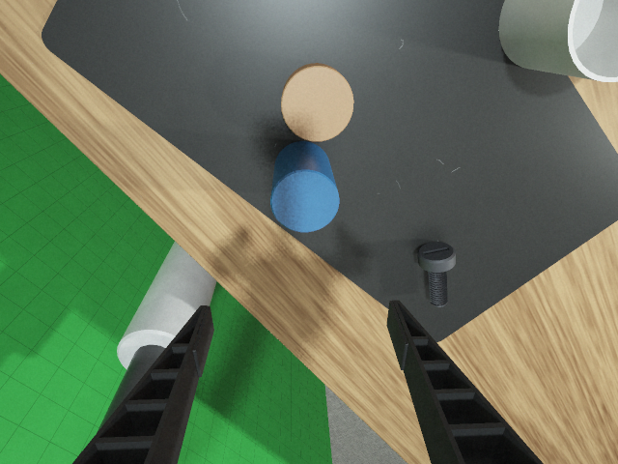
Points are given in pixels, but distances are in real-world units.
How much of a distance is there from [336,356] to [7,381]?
454 mm

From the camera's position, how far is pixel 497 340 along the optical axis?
1.563 feet

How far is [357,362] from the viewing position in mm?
486

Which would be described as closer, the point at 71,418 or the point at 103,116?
the point at 103,116

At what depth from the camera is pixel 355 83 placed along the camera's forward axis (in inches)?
12.19

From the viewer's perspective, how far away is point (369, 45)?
0.296 meters

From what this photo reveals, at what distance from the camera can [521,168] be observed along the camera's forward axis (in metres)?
0.355

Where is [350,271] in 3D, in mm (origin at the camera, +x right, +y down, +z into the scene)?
(47, 45, 408)

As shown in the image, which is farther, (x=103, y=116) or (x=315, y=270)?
(x=315, y=270)

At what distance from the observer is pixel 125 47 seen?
0.948ft

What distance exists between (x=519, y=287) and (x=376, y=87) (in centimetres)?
30.0

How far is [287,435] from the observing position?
3.180 feet

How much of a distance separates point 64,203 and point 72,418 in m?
0.420

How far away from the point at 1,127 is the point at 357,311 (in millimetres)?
779

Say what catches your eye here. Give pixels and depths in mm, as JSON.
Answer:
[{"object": "mug", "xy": [550, 37], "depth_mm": 237}, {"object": "cylinder", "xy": [303, 188], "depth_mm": 271}, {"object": "bolt", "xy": [437, 264], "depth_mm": 362}]

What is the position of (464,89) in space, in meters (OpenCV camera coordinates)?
(0.137, -0.125, 0.316)

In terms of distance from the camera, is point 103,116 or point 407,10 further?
point 103,116

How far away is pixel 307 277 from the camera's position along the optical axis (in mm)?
412
